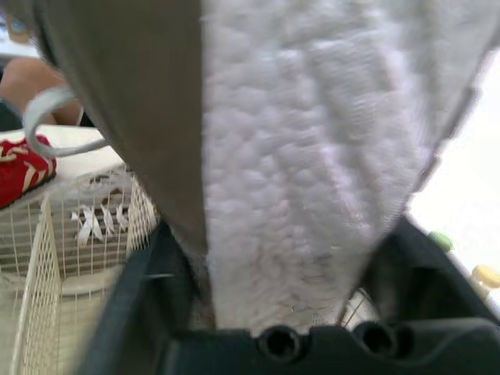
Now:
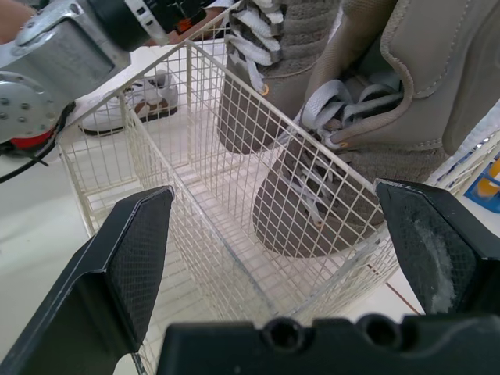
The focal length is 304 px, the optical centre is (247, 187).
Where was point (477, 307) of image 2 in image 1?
on the gripper
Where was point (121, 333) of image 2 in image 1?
on the gripper
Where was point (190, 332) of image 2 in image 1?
on the gripper
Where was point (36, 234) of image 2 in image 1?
out of view
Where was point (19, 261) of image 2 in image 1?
out of view
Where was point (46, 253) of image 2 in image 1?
out of view
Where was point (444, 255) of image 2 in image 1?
on the gripper
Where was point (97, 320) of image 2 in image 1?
on the gripper
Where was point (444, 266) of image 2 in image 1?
on the gripper
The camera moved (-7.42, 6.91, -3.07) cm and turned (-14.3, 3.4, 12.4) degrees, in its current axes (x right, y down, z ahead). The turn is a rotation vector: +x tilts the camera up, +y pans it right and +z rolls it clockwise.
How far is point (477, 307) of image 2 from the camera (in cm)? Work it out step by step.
Same point in image 1: it moves with the camera, so can't triangulate
Depth ≈ 6.0 cm
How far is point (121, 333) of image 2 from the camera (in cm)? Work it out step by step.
Same point in image 1: it moves with the camera, so can't triangulate
Depth ≈ 6.5 cm
